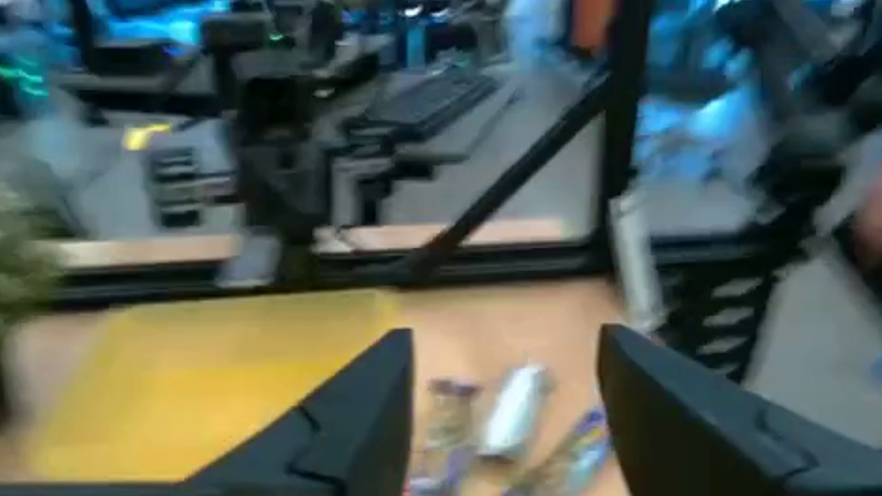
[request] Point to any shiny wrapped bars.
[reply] (501, 442)
